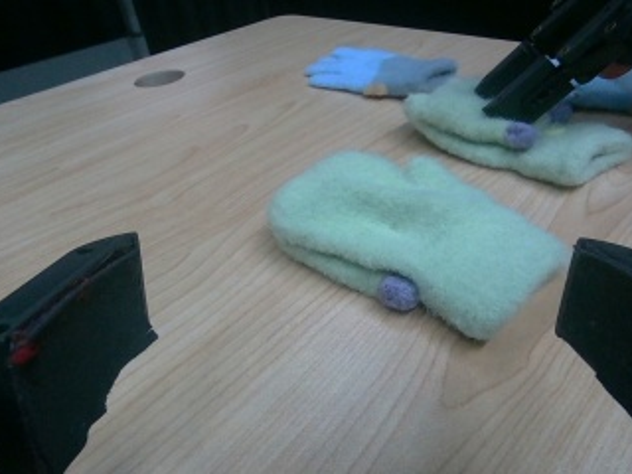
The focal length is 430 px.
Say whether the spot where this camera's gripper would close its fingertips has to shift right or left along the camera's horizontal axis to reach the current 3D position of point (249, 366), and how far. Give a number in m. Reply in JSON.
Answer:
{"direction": "left", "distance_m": 0.032}

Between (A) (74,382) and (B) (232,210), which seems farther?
(B) (232,210)

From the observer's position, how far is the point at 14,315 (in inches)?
2.43

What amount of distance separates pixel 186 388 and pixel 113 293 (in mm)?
78

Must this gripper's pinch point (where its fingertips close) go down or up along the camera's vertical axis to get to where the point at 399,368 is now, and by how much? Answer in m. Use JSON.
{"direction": "down", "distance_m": 0.037}

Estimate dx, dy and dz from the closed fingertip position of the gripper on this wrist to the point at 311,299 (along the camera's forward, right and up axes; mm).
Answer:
(62, -11, -18)

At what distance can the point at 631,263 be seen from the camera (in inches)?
2.94

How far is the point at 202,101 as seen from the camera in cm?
36.3

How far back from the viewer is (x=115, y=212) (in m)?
0.238

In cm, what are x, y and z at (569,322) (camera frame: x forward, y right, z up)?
(8.7, 5.1, -1.7)

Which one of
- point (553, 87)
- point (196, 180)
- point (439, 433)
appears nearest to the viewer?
point (439, 433)

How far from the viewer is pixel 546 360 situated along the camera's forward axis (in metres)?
0.144

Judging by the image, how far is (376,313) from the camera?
0.166 meters

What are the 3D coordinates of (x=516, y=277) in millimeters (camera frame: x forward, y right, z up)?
(151, 70, -14)

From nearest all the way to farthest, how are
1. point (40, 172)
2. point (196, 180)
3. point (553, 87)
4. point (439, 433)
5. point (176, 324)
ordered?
point (439, 433), point (176, 324), point (553, 87), point (196, 180), point (40, 172)

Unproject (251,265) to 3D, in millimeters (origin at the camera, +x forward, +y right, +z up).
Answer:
(194, -29, -13)

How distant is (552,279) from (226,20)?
5.644 feet

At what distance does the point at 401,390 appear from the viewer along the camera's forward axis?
0.140 metres

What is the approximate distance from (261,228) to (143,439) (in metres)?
0.110

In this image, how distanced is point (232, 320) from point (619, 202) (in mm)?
190

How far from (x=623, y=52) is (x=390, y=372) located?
0.181 metres

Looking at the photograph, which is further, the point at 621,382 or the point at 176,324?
the point at 176,324

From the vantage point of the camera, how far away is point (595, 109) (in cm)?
28.3

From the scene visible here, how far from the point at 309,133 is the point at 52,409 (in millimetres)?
253

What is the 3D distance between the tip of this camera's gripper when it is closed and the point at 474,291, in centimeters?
5.8

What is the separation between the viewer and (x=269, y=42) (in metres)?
0.492

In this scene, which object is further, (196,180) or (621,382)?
(196,180)
